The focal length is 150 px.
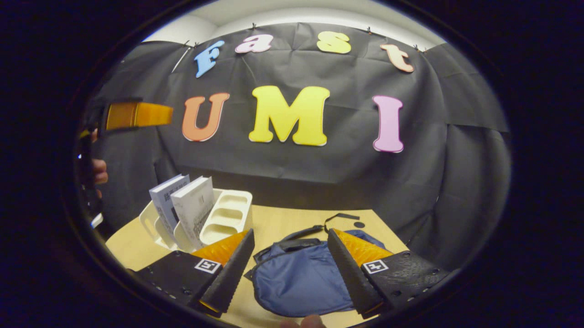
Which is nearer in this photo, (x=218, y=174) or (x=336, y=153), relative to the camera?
(x=336, y=153)

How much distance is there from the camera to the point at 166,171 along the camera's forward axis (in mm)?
785

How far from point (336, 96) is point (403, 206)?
732 mm

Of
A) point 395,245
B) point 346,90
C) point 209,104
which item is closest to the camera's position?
point 395,245

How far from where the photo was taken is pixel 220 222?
35.4 cm

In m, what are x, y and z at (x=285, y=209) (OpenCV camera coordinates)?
(-0.020, 0.182, 0.759)

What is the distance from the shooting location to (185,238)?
322mm

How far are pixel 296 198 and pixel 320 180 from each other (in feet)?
0.542

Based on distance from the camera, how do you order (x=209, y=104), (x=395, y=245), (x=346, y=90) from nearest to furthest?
(x=395, y=245), (x=346, y=90), (x=209, y=104)

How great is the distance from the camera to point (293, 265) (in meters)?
0.360

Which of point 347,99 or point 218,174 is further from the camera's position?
point 218,174

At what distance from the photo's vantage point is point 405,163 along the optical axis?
1.908 feet

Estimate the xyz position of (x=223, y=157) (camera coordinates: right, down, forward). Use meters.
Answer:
(-0.341, -0.119, 0.719)

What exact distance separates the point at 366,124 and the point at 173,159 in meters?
1.117

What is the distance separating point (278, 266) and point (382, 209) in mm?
643

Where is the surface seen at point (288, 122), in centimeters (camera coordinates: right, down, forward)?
(-0.5, -28.6, 63.8)

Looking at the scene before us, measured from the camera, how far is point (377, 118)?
54.3 centimetres

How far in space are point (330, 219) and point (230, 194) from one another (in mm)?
469

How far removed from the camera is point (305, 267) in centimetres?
35.0

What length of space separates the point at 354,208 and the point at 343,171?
25.3cm

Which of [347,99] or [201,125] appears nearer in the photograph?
[347,99]

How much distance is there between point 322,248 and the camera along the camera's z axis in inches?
16.28

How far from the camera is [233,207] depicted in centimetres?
42.3
